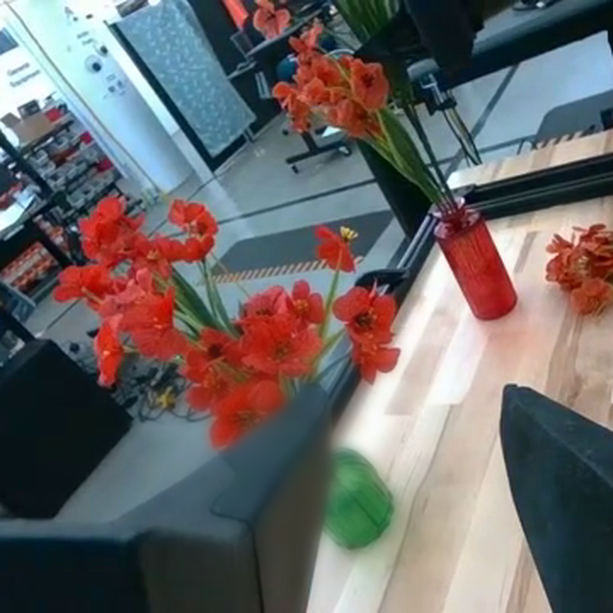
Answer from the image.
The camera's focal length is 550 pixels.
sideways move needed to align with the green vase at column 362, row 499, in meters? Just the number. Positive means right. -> -0.016
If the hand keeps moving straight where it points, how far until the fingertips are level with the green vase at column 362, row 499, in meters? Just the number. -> 0.268
